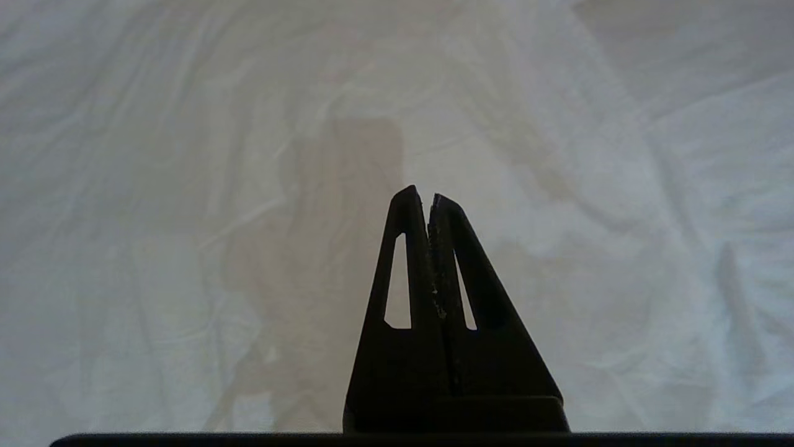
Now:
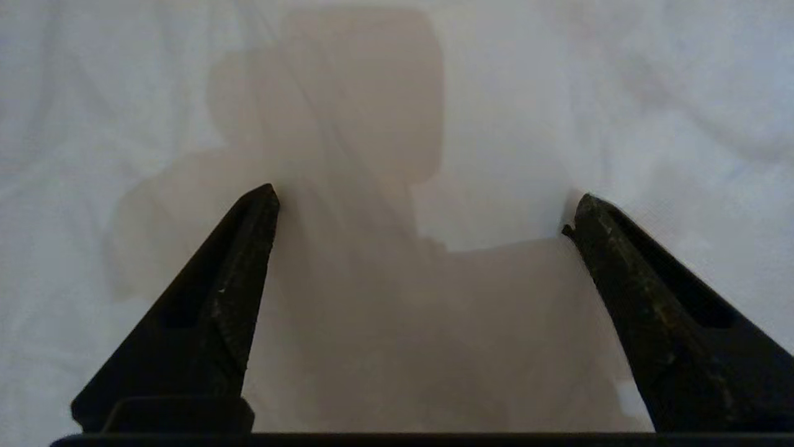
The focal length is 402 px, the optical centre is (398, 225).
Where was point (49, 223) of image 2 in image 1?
[233, 255]
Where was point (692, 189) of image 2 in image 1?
[581, 247]
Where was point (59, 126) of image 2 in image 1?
[239, 205]
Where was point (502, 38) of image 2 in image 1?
[474, 165]
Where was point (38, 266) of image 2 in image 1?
[227, 277]
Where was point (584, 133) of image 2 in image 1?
[519, 215]
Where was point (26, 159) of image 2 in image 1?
[219, 221]
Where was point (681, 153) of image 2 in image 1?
[575, 227]
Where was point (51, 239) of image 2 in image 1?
[234, 264]
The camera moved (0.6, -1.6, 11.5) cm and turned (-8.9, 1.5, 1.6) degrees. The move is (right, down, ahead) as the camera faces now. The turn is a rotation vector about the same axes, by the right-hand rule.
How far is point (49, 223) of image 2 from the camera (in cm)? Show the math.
Match in image 1: (233, 255)
Lens distortion: small
Without the rotation = (233, 255) rotated by (8.9, -1.5, -1.6) degrees = (221, 197)
Parallax in x = 221 − 49 = 172 px
Pixels from centre = 221 − 398 = -177 px
Depth = (focal length × move right − pixels from centre × move ahead) / parallax = (402 × 0.6 − (-177) × 11.5) / 172 = (241.2 − (-2035.5)) / 172 = 2276.7 / 172 = 13.2 cm
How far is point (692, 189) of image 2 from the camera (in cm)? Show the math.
Match in image 1: (581, 247)
Lens distortion: small
Without the rotation = (581, 247) rotated by (8.9, -1.5, -1.6) degrees = (569, 180)
Parallax in x = 569 − 692 = -123 px
Pixels from centre = 569 − 398 = 171 px
Depth = (focal length × move right − pixels from centre × move ahead) / parallax = (402 × 0.6 − 171 × 11.5) / (-123) = (241.2 − 1966.5) / (-123) = -1725.3 / (-123) = 14.0 cm
